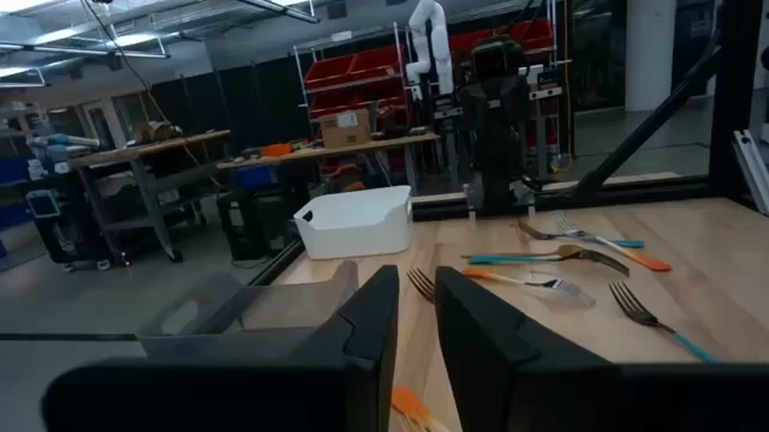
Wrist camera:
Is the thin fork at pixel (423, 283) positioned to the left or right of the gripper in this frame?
right
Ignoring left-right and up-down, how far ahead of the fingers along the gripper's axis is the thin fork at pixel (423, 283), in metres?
0.369
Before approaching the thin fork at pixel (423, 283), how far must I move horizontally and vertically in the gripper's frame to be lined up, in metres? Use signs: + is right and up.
(0.038, -0.206)
